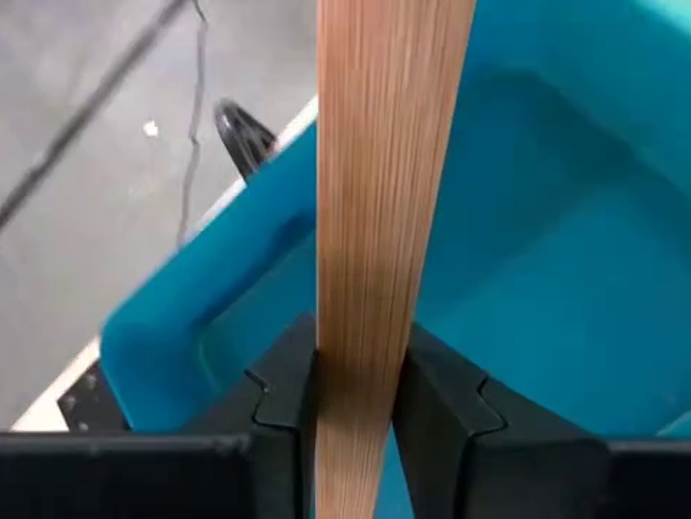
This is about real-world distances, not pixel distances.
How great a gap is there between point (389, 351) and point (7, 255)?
1.91 meters

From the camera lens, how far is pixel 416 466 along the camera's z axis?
0.284ft

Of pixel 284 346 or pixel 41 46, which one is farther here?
pixel 41 46

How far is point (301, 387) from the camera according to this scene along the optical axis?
0.234 feet

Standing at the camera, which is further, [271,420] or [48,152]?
[48,152]

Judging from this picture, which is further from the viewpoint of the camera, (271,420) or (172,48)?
(172,48)

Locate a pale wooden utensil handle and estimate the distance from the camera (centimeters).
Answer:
(390, 188), 6.7 centimeters

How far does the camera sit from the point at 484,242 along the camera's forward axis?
228mm

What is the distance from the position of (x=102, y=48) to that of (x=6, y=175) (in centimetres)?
59.6

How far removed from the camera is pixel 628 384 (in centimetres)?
19.8

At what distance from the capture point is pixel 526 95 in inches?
9.19

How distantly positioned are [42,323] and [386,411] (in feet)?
5.56

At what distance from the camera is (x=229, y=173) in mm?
1296

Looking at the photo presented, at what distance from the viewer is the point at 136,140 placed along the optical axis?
1.44m

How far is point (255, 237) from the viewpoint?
23.2cm

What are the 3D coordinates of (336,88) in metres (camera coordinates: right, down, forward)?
(-0.001, -0.022, 0.061)

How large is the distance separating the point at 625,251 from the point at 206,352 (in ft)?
0.70

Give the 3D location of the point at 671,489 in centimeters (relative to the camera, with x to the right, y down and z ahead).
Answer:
(2.5, 1.8, 3.7)
